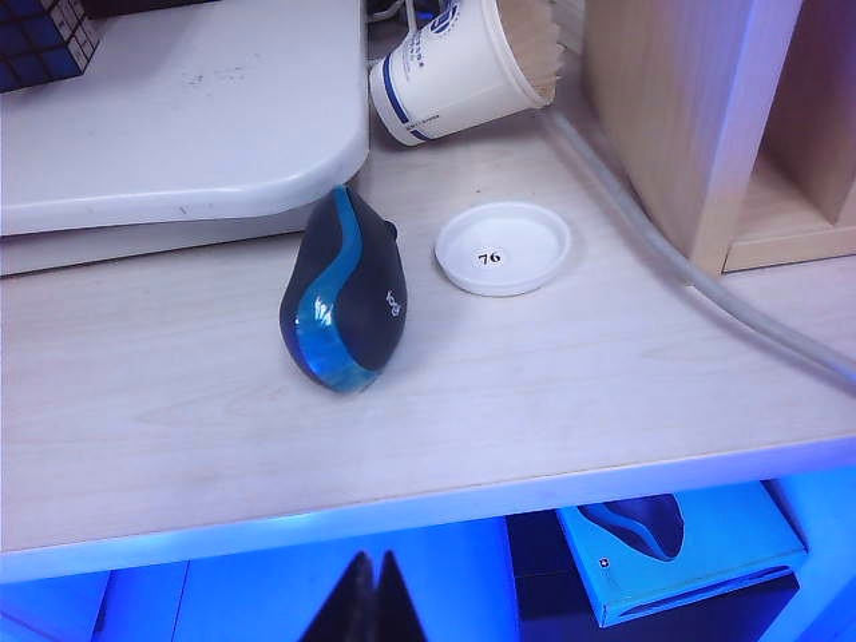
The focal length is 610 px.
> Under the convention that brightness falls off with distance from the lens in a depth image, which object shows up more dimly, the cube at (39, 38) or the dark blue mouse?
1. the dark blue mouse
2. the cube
2
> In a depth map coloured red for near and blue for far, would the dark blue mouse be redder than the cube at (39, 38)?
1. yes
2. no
1
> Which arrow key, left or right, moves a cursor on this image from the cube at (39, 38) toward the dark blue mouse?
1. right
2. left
1
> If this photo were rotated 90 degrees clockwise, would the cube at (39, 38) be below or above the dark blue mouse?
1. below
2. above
2
